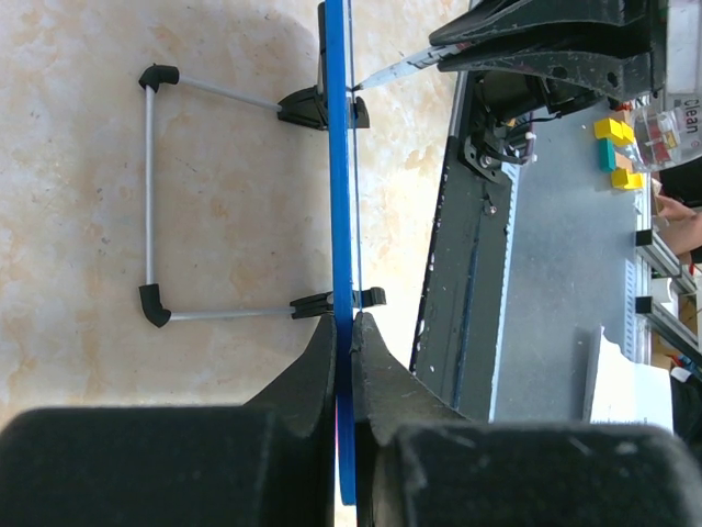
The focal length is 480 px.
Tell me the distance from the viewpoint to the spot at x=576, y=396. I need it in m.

0.610 meters.

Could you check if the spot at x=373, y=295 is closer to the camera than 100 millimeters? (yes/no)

No.

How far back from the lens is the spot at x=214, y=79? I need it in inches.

12.6 inches.

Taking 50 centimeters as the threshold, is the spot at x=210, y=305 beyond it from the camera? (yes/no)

No.

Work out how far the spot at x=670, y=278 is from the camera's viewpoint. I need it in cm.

89.0 centimeters.

